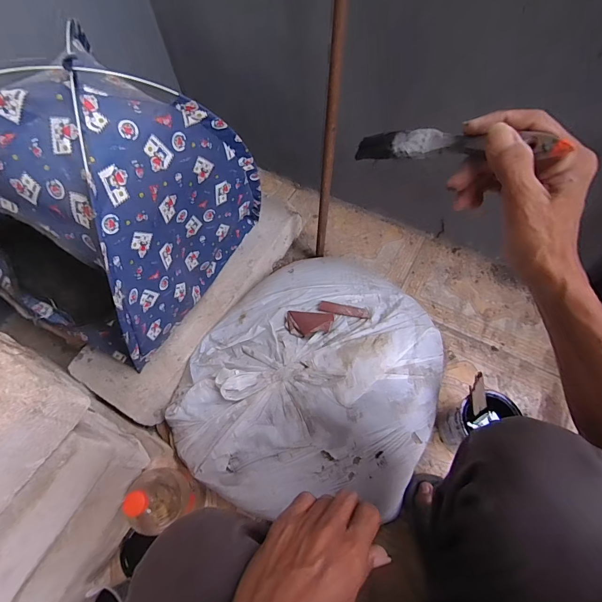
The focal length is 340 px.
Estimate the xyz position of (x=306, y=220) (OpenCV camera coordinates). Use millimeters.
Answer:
(15, -226, 957)

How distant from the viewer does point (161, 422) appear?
0.692 metres

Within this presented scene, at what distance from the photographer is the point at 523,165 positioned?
9.30 inches

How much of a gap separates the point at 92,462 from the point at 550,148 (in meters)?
0.607

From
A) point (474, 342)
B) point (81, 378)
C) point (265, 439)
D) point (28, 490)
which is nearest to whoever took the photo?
point (28, 490)

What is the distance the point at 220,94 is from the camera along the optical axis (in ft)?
2.945

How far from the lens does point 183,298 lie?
63.0 centimetres

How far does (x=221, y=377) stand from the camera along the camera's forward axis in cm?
61.7

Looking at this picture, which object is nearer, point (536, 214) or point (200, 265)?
point (536, 214)

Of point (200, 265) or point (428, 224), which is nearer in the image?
point (200, 265)

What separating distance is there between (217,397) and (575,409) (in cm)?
52.7

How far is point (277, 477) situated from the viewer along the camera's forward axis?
1.875 feet

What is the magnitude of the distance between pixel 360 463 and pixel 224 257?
0.497m

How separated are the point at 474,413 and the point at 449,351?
18.8 centimetres

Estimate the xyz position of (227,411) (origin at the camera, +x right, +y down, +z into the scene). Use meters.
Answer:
(-0.136, 0.204, 0.625)

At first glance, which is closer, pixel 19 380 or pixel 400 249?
pixel 19 380

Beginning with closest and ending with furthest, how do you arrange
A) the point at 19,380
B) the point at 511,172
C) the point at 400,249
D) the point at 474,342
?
1. the point at 511,172
2. the point at 19,380
3. the point at 474,342
4. the point at 400,249

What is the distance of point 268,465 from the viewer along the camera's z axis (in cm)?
57.9

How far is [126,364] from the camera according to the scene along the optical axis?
0.652 m

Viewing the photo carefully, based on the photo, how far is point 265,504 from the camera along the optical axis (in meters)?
0.559

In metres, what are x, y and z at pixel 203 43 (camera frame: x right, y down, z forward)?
(-0.237, -0.622, 0.820)

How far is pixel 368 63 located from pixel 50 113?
0.592 m

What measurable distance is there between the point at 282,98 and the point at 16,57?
52.8cm
